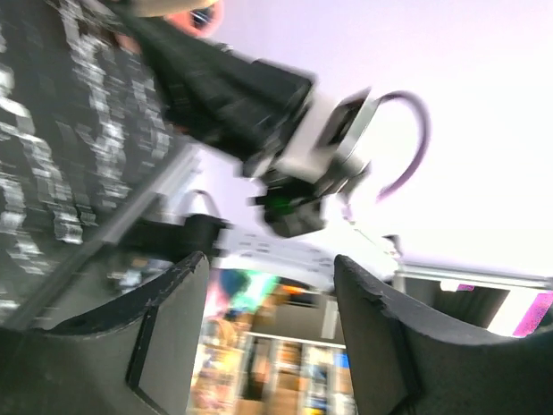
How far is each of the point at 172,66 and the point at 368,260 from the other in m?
0.360

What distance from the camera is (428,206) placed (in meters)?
0.842

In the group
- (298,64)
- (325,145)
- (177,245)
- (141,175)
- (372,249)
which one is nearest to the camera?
(325,145)

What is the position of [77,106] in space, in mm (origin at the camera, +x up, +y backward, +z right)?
(118, -408, -235)

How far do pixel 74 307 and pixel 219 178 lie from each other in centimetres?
50.1

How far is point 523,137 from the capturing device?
706 mm

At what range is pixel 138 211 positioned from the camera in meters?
0.567

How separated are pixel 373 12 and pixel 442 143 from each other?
302 millimetres

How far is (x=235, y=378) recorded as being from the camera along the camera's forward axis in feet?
9.712

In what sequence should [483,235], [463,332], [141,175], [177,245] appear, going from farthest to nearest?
[483,235], [141,175], [177,245], [463,332]

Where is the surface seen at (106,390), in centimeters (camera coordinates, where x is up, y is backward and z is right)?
(-3.3, -6.3, -3.1)

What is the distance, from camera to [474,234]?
0.883 metres

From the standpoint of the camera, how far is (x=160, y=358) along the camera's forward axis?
0.086 metres

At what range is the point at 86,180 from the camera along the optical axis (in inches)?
17.31

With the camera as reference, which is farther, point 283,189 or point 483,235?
point 483,235

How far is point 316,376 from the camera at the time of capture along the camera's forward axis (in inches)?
134.43

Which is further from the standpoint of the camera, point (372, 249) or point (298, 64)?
point (298, 64)

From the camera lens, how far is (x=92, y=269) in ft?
1.532

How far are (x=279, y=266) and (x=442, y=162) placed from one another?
1.577 feet

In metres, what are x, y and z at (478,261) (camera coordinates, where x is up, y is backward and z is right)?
(-0.148, -0.944, 0.554)

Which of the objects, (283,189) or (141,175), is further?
(141,175)

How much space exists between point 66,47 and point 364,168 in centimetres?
36.3

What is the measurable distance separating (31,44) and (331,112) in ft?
0.995
